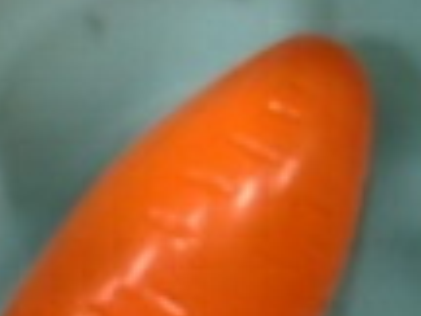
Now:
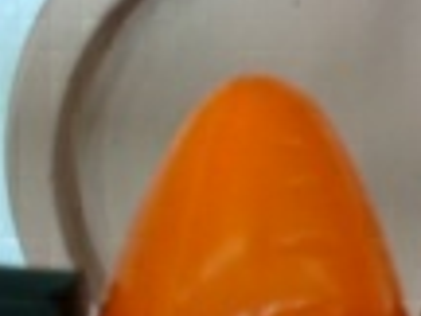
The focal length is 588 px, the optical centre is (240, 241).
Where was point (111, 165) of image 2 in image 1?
out of view
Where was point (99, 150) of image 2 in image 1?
out of view
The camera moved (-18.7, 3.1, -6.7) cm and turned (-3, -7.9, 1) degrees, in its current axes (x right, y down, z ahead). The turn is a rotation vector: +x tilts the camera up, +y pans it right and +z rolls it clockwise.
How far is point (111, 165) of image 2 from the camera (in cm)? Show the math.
In image 1: out of view, so can't triangulate
Depth by eye ≈ 13.6 cm
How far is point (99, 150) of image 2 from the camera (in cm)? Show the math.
In image 1: out of view, so can't triangulate
Depth by eye ≈ 13.5 cm
